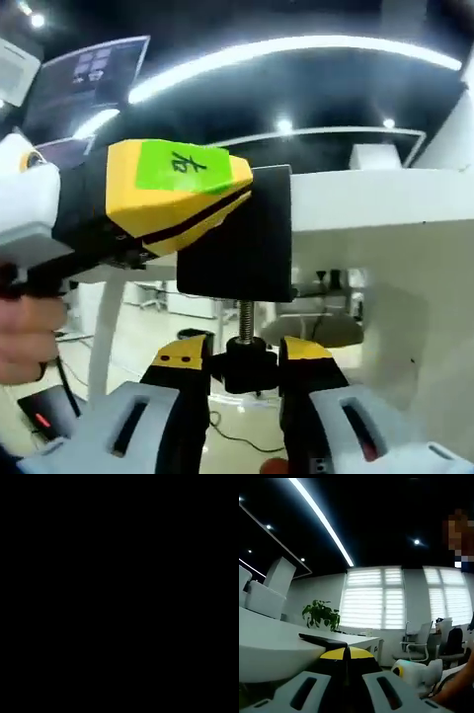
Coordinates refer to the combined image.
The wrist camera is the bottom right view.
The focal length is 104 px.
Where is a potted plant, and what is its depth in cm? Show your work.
Position in the image: (321, 615)
Endpoints: (302, 611), (339, 618)
Apparent size = sqrt((339 - 302)**2 + (618 - 611)**2) = 38 px
True size ~ 40.6 cm
Distance = focal length * true size / apparent size = 104 * 40.6 / 38 = 111.1 cm
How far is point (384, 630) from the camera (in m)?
2.155
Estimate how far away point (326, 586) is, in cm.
325.5
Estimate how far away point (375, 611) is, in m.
2.431
